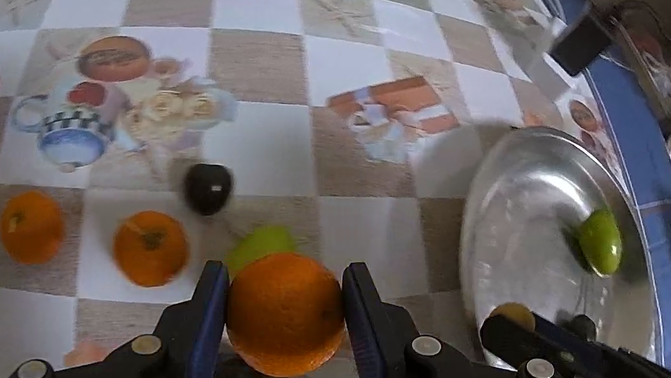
width of the dark fruit located at [209, 181]: 0.025 m
the green fruit located at [599, 238] distance from lens: 0.221 m
